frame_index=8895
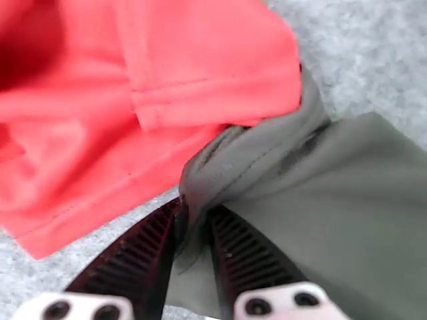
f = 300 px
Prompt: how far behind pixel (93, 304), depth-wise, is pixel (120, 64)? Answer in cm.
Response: Pixel (120, 64) is farther by 4.5 cm.

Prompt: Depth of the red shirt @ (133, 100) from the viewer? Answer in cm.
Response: The red shirt @ (133, 100) sits about 10.7 cm away.

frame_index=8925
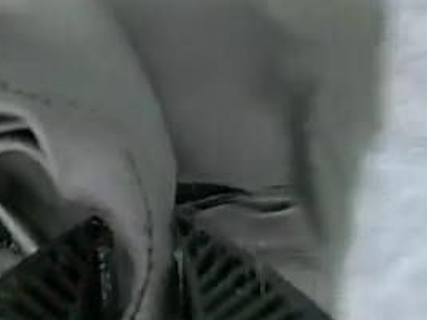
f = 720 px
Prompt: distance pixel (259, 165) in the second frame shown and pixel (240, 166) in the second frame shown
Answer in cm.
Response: Just about 0.6 cm.

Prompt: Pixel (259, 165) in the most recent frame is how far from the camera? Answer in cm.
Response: Somewhere near 21.6 cm.

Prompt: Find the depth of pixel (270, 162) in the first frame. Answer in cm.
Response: Its depth is about 12.3 cm.

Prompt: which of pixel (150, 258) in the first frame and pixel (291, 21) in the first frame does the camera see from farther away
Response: It would be pixel (291, 21) in the first frame.

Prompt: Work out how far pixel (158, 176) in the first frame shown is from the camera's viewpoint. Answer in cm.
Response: Its depth is about 14.0 cm.

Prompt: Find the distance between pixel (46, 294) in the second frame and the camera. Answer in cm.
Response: That's 10.6 cm.

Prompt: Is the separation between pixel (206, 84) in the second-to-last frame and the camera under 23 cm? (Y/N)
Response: Y.

